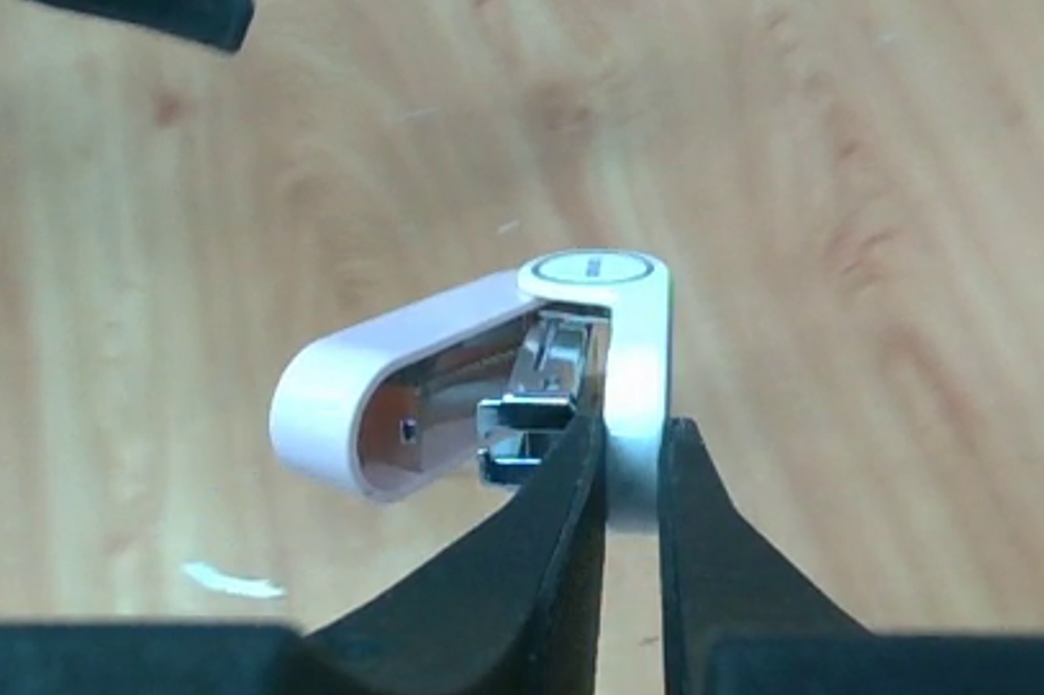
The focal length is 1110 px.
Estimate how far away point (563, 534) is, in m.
0.10
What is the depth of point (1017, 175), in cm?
42.9
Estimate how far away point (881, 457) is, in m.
0.38
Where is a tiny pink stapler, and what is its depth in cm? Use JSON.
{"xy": [452, 383], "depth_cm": 16.5}
